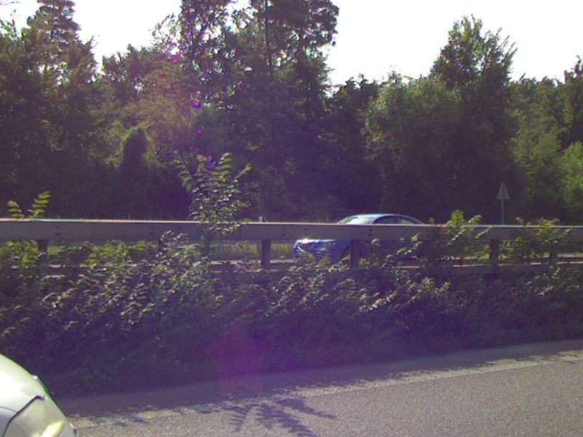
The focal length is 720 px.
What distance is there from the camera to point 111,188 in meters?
34.5

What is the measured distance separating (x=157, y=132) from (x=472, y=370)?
35.1 m

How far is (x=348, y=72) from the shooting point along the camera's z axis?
2223 inches

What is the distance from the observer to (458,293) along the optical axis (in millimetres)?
8852

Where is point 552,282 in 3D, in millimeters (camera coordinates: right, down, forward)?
(3445, 827, 9971)

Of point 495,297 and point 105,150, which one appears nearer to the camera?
point 495,297

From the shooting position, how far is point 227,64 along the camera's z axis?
1949 inches

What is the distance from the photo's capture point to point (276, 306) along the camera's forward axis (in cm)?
729

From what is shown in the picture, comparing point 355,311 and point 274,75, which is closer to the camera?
point 355,311

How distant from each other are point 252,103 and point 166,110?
8.63 metres

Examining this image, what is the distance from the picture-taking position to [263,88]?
46.5 meters

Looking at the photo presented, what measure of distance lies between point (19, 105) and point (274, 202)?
14.5m

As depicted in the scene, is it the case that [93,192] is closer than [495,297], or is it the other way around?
[495,297]

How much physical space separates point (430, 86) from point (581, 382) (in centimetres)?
3704

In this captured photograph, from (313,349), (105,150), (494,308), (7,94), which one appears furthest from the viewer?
(105,150)

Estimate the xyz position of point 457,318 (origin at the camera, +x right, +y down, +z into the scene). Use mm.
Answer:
(1927, 1127, 8722)

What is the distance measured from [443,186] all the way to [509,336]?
1439 inches

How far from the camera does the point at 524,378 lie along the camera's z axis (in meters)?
6.83

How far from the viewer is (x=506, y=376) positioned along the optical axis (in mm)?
6817

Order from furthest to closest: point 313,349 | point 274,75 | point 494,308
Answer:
point 274,75 > point 494,308 > point 313,349

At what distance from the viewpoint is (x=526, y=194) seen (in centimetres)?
5412

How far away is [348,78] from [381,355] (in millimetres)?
49375

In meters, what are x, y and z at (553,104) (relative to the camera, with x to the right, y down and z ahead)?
(26.83, -11.35, 77.36)
